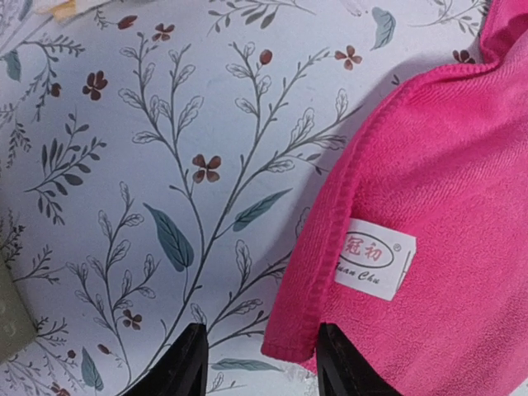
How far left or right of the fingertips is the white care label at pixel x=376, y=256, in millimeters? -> right 42 millimeters
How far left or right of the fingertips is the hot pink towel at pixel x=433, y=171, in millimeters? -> right 74 millimeters
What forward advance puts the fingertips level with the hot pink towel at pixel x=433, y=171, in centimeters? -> 3.8 centimeters
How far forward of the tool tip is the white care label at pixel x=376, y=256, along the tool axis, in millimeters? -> 15 millimeters
